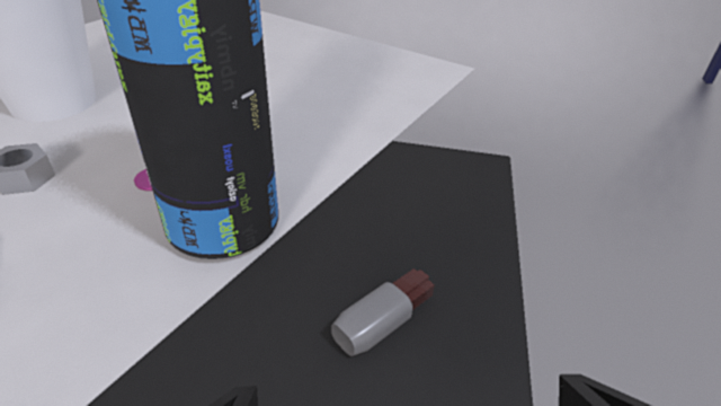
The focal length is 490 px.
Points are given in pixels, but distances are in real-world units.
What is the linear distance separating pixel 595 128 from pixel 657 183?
1.303ft

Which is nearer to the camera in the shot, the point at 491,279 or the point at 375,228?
the point at 491,279

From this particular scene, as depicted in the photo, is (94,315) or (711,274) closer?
(94,315)

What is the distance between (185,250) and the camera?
21.3 cm

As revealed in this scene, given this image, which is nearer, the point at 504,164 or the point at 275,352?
the point at 275,352

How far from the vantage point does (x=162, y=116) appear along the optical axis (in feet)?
0.556

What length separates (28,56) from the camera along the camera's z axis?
276 mm

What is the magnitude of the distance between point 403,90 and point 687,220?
1636 mm

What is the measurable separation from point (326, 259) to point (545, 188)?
1637mm

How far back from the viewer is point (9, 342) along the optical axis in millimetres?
182

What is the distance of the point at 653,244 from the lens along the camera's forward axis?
4.952ft

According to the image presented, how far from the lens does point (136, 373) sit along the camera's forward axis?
0.571 ft

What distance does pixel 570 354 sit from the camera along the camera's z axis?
118.6cm

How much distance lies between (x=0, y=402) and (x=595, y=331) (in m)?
1.325

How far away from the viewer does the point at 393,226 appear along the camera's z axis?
9.49 inches

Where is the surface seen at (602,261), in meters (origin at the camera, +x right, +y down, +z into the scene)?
(0.716, 0.172, 1.443)

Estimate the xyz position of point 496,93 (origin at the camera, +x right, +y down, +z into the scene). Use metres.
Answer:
(0.639, -0.517, 2.293)
